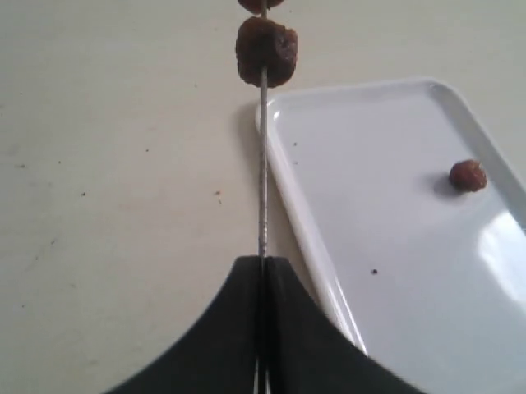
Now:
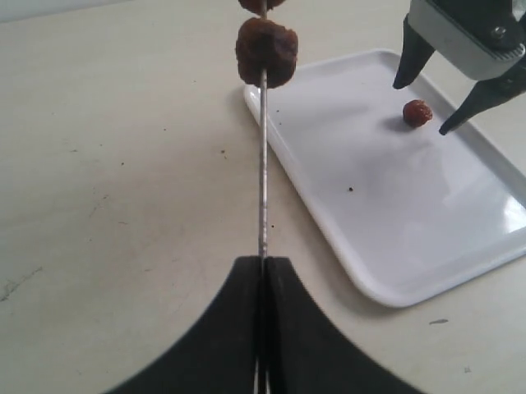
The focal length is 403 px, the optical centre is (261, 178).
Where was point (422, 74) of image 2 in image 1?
[477, 120]
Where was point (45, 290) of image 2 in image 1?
out of view
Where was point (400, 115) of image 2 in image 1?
[446, 173]
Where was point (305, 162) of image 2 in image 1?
[320, 223]
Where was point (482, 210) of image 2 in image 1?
out of view
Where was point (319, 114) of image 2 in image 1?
[346, 155]
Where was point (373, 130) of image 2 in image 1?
[411, 186]
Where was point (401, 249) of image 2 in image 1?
[429, 373]
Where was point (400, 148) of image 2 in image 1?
[441, 219]
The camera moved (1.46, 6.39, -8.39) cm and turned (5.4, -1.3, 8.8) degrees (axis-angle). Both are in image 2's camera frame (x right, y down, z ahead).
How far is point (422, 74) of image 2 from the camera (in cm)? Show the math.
Same point in image 1: (477, 120)
Lens distortion: small
Corrected for the turn = (477, 120) rotated by (-5.4, 1.3, -8.8) degrees = (477, 125)
Shift in x = 477 - 422 = 55 px
Pixels from centre = 477 - 261 = 216 px
Depth = (focal length * move right - pixels from centre * move ahead) / shift = (403 * 1.46 - 216 * (-8.39)) / 55 = (588.38 - (-1812.24)) / 55 = 2400.62 / 55 = 43.6 cm
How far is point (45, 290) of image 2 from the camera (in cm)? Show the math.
Same point in image 1: out of view, so can't triangulate
Depth by eye: about 27.5 cm
